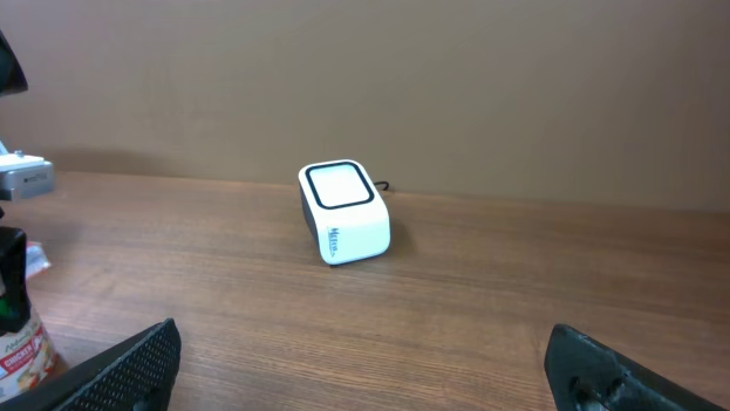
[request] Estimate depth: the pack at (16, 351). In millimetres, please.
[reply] 283
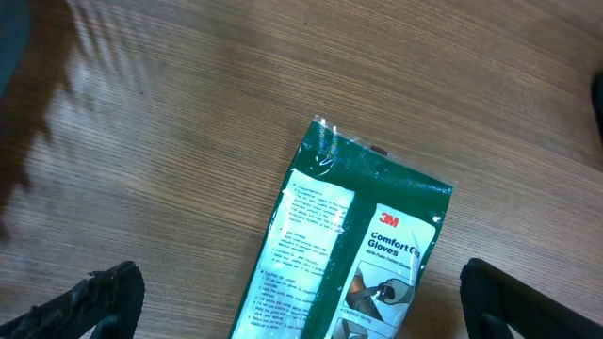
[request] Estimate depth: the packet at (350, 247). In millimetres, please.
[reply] 235
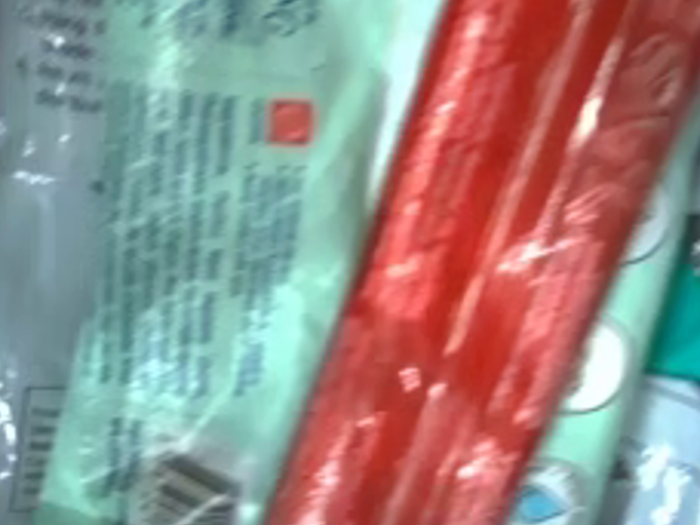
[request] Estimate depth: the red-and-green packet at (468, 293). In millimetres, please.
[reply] 114
